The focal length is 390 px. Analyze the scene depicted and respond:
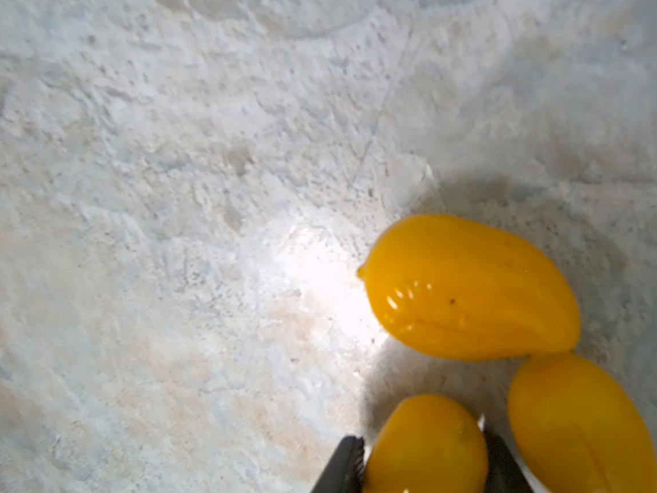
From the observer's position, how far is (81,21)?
0.334 ft

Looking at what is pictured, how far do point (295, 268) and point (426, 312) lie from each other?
0.138 feet

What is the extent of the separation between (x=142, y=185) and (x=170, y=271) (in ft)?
0.07

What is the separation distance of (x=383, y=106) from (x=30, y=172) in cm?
9.7

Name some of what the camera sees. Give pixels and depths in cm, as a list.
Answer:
- kumquat (422, 484): 7.5 cm

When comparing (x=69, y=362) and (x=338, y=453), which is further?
(x=69, y=362)

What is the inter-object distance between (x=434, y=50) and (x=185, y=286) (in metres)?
0.08

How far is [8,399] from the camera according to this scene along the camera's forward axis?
0.15 metres

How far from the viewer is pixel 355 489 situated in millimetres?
80

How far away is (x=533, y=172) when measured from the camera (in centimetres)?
7.0

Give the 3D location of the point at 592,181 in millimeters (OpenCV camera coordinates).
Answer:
(51, -12, 66)

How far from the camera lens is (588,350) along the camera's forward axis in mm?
74

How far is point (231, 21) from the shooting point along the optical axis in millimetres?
87

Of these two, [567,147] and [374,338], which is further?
[374,338]

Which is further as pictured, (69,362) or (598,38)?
(69,362)

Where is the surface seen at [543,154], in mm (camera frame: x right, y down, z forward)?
(42, -17, 68)

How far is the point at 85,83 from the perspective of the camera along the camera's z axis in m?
0.11

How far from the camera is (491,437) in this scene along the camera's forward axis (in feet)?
0.28
